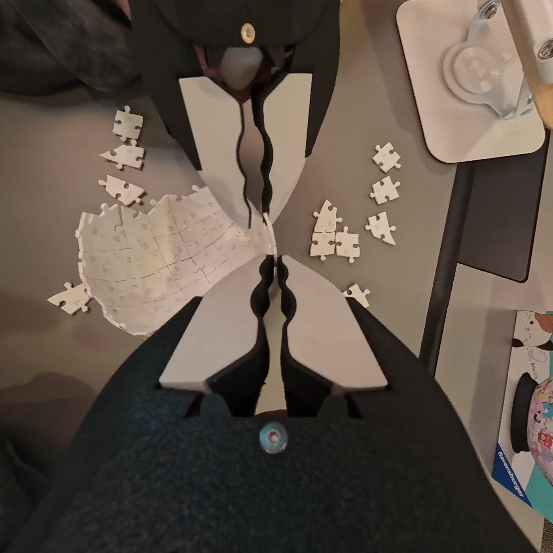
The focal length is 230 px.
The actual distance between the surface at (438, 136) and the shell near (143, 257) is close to 36 centimeters.
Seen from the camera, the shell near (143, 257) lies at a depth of 19 centimeters.
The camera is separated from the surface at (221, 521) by 4 centimeters.
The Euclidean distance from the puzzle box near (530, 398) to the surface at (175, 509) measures 36 centimeters.
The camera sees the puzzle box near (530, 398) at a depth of 24 centimeters.
